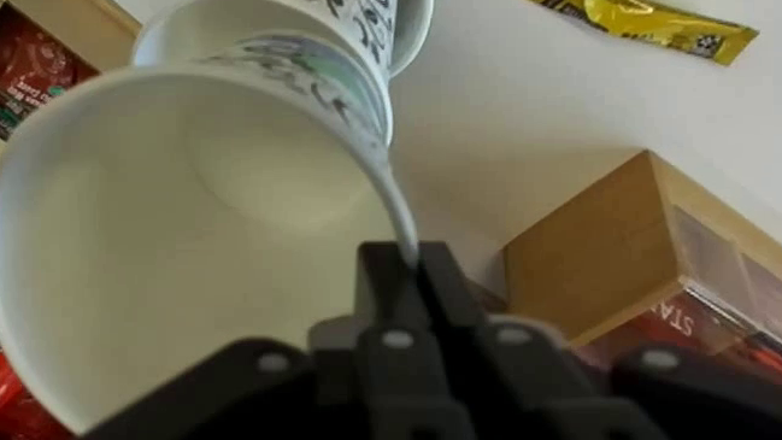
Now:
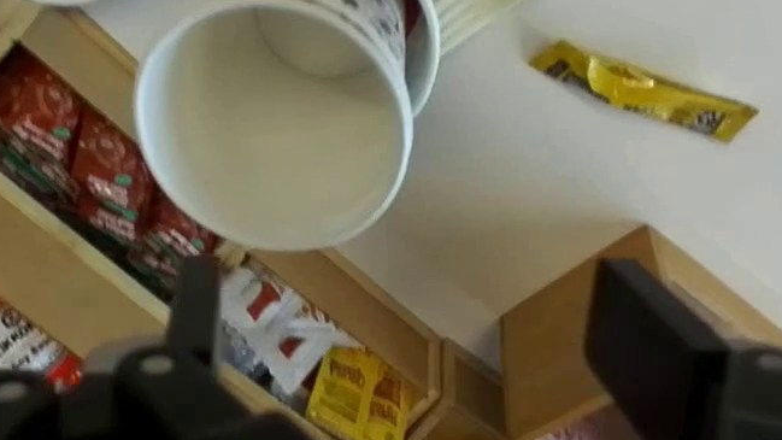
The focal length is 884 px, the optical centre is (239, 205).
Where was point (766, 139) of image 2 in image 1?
[765, 61]
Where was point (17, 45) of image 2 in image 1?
[5, 5]
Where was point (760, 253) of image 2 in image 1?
[763, 175]
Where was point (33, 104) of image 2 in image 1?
[26, 64]
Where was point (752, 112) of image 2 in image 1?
[752, 34]
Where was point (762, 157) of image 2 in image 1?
[760, 79]
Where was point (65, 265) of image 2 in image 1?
hidden
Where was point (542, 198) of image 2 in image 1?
[543, 131]
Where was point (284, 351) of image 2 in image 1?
hidden
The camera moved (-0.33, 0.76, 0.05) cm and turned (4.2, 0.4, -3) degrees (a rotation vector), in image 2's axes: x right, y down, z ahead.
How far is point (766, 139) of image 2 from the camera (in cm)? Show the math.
Match in image 1: (765, 61)
Lens distortion: small
Without the rotation = (765, 61) rotated by (-4.2, -0.4, 3) degrees = (758, 154)
Shift in y = 154 − 139 = 15 px
Pixels from centre = 154 − 205 = -51 px
Depth = (focal length × move down − pixels from centre × move ahead) ÷ shift = (884 × 0.76 − (-51) × 0.05) ÷ 15 = (671.84 − (-2.55)) ÷ 15 = 674.39 ÷ 15 = 45.0 cm
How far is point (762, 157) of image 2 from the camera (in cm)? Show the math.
Match in image 1: (760, 79)
Lens distortion: small
Without the rotation = (760, 79) rotated by (-4.2, -0.4, 3) degrees = (752, 172)
Shift in y = 172 − 157 = 15 px
Pixels from centre = 172 − 205 = -33 px
Depth = (focal length × move down − pixels from centre × move ahead) ÷ shift = (884 × 0.76 − (-33) × 0.05) ÷ 15 = (671.84 − (-1.65)) ÷ 15 = 673.49 ÷ 15 = 44.9 cm
